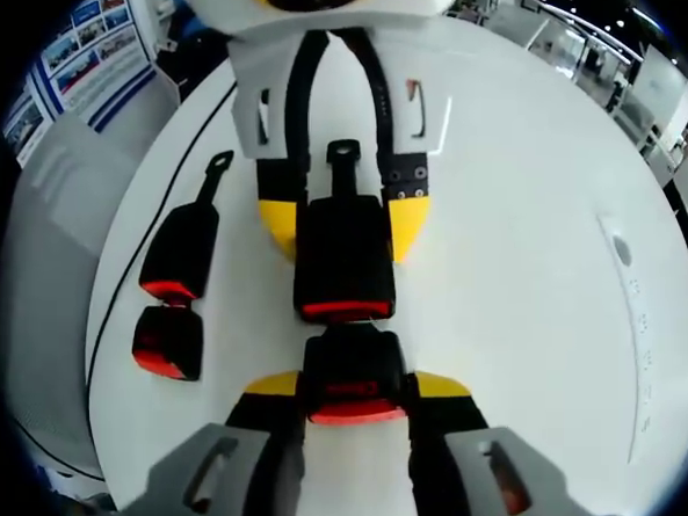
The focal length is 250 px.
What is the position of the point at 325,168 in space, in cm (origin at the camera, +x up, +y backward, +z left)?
(7.5, -19.5, 1.6)

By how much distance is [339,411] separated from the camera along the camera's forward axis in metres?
0.10

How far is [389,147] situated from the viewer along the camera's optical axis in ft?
0.33

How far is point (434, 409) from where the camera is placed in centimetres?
7.1

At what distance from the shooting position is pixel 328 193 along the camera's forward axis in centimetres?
18.3

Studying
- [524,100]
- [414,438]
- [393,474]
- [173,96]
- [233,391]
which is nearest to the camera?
[414,438]

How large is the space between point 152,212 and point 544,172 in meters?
0.42

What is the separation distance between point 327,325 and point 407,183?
0.09 m

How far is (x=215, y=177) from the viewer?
202 mm

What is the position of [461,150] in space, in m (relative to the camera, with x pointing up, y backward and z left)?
(0.104, -0.198, -0.111)

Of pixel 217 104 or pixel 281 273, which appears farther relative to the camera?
pixel 217 104

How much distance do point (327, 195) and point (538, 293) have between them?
0.17m

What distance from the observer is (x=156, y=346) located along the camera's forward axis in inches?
4.33

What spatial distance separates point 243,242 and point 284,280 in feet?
0.15

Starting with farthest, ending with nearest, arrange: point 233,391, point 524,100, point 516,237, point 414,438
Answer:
point 524,100
point 516,237
point 233,391
point 414,438

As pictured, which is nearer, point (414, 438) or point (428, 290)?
point (414, 438)

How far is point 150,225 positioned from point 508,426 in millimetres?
345

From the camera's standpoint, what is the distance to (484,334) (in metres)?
0.13

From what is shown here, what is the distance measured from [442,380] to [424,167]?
97 mm

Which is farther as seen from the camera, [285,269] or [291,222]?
[285,269]

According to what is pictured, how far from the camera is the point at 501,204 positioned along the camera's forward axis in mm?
168

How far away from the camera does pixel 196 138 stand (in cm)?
25.1

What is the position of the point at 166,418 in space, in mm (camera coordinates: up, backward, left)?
(-115, -114, 132)
